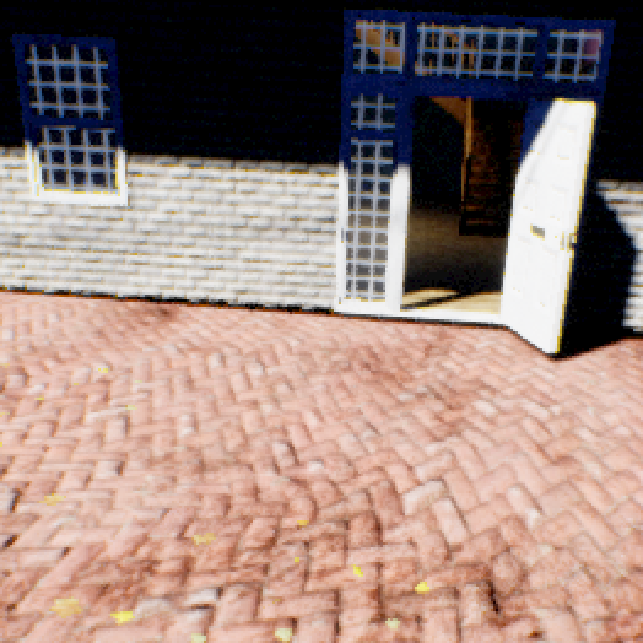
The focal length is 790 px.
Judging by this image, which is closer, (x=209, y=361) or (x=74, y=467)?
(x=74, y=467)

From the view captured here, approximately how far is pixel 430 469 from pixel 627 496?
4.19ft

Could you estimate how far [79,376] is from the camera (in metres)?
6.58

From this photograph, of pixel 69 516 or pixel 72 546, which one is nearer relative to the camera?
pixel 72 546

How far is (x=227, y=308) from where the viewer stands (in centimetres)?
908

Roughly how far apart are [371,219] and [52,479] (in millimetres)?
10509

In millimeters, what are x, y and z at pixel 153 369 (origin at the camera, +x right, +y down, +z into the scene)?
(-1431, 462, 6845)

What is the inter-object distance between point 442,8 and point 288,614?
6.19m

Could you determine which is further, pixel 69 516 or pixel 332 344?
pixel 332 344

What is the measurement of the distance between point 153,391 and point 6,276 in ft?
12.2

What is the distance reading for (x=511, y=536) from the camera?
4332 millimetres

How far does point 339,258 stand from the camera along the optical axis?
8.59 m

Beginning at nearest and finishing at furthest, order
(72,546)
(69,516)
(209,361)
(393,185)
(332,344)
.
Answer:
(72,546) < (69,516) < (209,361) < (332,344) < (393,185)

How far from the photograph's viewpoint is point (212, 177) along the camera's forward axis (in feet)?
28.1

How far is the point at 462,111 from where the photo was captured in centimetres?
1554

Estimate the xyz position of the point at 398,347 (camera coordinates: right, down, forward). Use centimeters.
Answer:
(78, 31, 784)

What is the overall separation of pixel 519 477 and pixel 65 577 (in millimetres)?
2908

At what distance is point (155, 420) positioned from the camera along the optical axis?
5751 millimetres

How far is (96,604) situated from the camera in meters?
3.52

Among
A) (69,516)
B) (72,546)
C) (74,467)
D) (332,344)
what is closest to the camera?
(72,546)

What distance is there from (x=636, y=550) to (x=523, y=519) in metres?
0.66

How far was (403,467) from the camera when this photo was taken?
515 cm

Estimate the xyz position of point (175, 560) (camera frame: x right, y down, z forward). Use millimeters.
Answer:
(-745, 1246, 3924)
